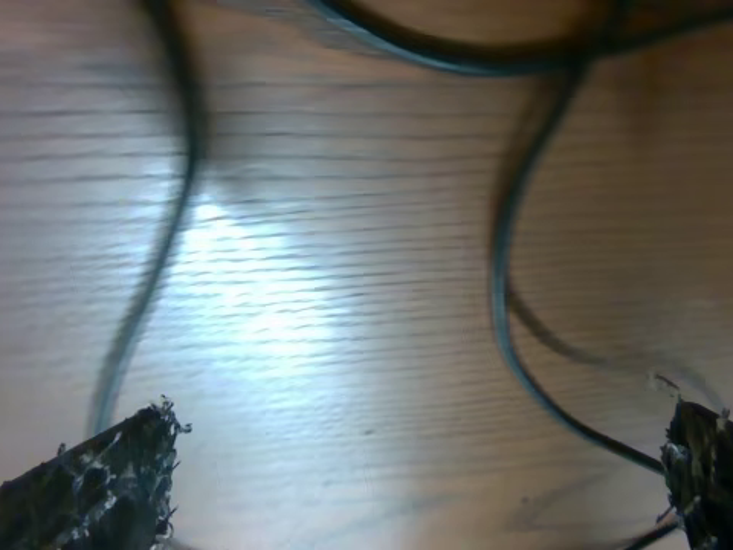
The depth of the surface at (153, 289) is 143 mm.
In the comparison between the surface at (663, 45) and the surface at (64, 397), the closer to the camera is the surface at (663, 45).
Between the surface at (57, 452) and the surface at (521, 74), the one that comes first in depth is the surface at (521, 74).
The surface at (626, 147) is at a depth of 138 mm.
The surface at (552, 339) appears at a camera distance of 175 mm.
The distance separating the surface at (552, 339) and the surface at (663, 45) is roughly 99 mm.
